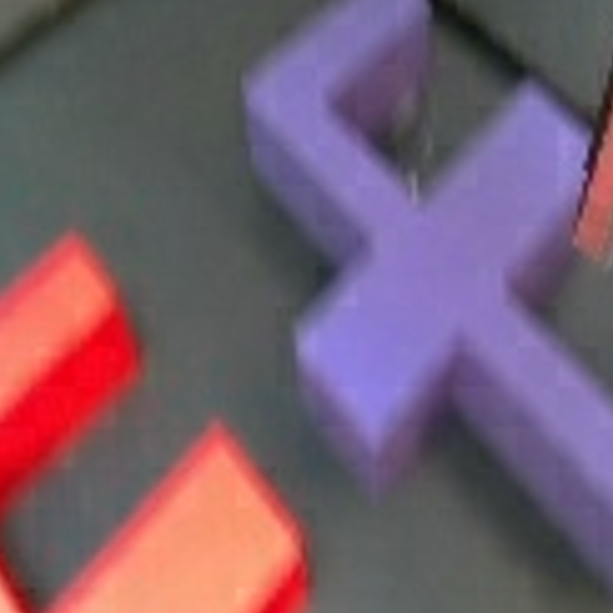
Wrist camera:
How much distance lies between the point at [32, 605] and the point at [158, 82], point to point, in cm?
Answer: 14.1
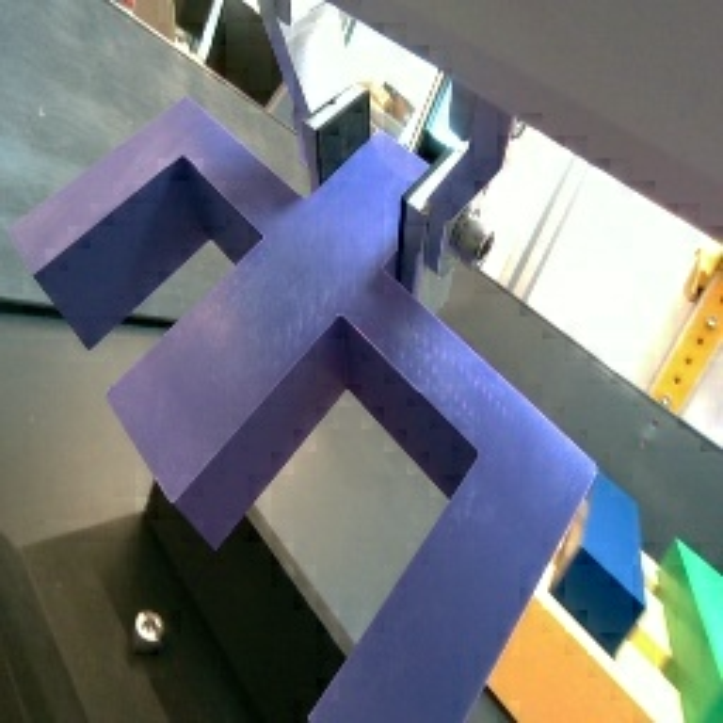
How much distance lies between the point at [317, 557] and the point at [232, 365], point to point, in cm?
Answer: 17.1
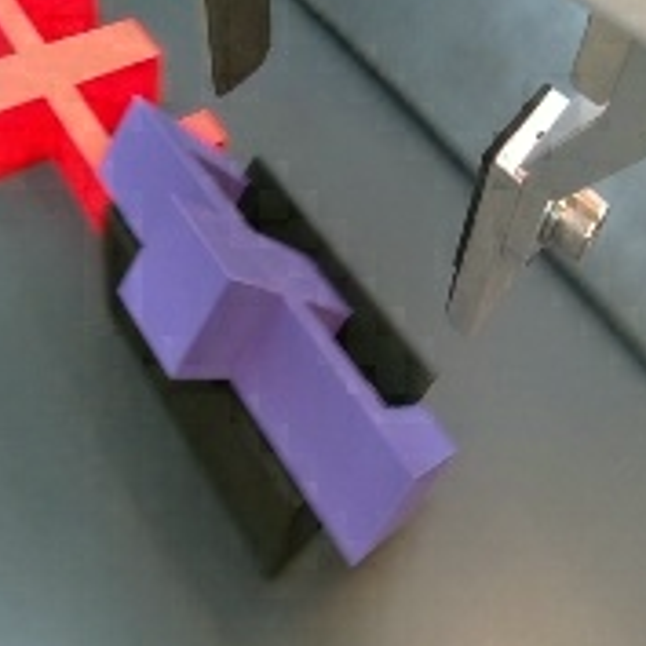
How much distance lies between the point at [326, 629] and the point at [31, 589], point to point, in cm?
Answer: 10.7
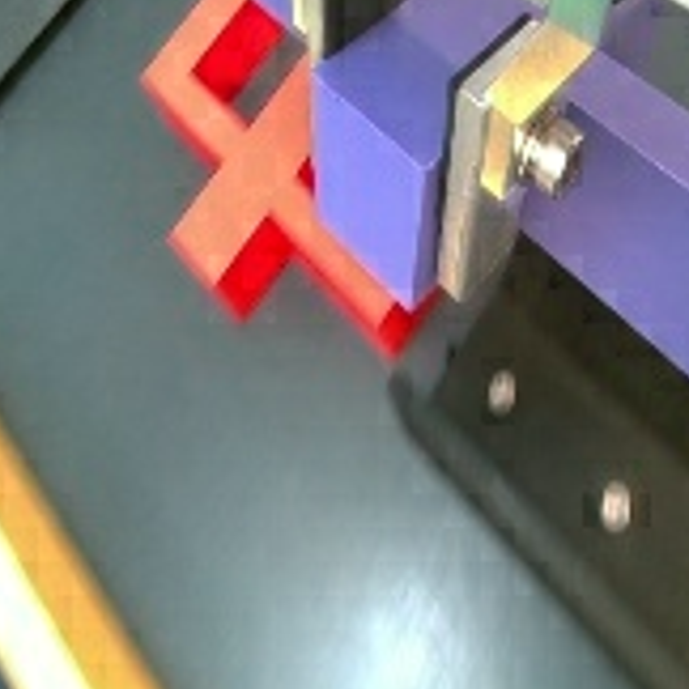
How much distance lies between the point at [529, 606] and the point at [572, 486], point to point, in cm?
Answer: 3.6
